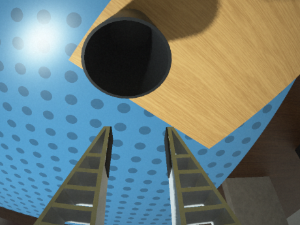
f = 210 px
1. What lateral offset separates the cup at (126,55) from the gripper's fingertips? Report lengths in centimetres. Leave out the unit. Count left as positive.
1.8
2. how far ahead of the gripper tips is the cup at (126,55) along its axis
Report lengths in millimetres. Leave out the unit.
156
